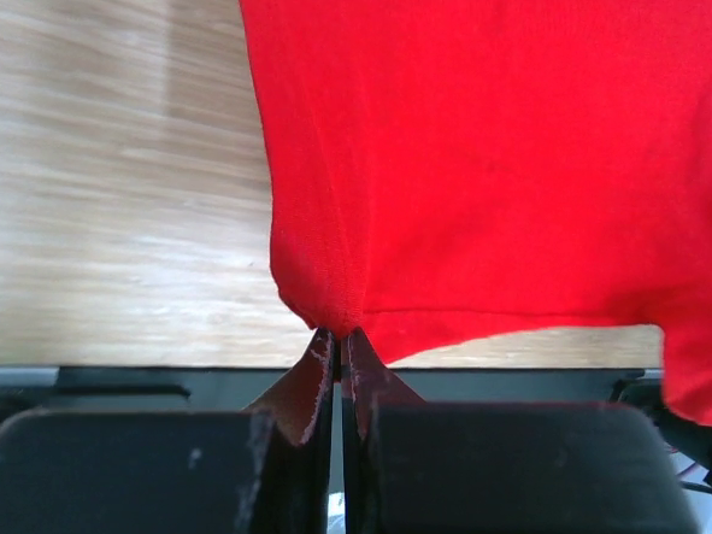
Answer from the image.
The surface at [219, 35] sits 23 centimeters from the camera.
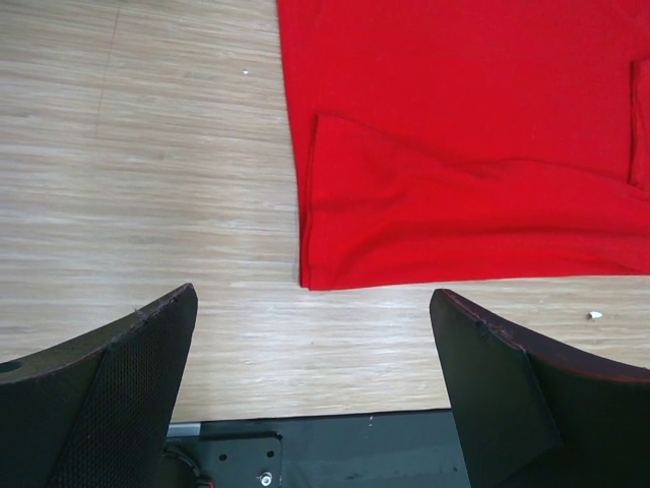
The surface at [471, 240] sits 39 centimeters from the camera.
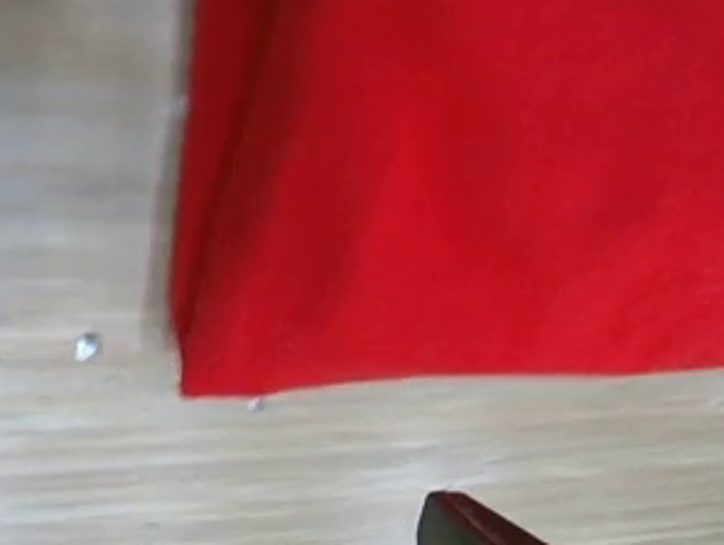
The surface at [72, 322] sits 19 centimeters from the camera.
